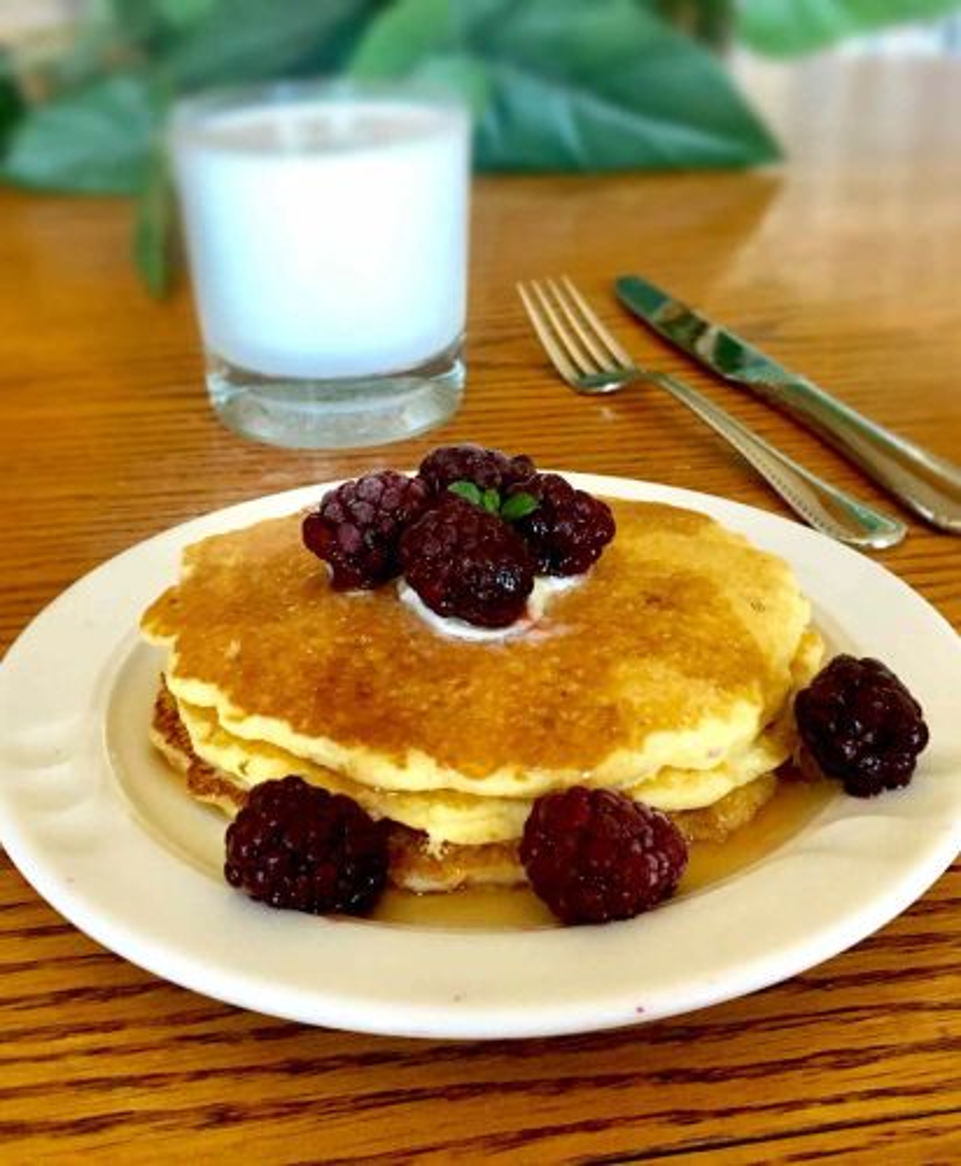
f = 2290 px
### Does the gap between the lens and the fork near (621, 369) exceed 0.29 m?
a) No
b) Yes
b

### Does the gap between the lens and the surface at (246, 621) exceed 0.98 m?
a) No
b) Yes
a

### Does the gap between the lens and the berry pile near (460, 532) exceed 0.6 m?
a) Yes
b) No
b

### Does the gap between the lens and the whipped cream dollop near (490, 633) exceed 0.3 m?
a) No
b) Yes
b

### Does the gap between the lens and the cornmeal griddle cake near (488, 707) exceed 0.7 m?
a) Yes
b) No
b

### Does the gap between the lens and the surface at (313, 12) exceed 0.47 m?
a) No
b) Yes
b

